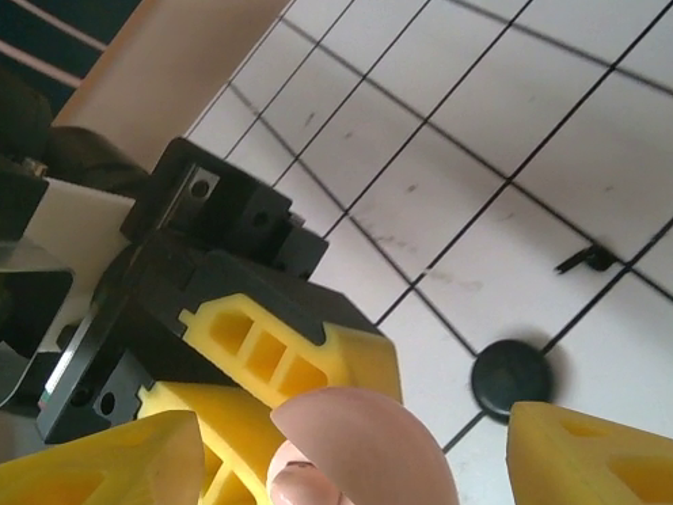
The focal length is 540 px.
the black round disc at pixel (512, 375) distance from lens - 30.6 centimeters.
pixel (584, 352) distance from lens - 30.3 centimeters.
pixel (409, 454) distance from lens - 10.0 centimeters.
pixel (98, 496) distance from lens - 6.4 centimeters.
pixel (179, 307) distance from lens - 14.2 centimeters.
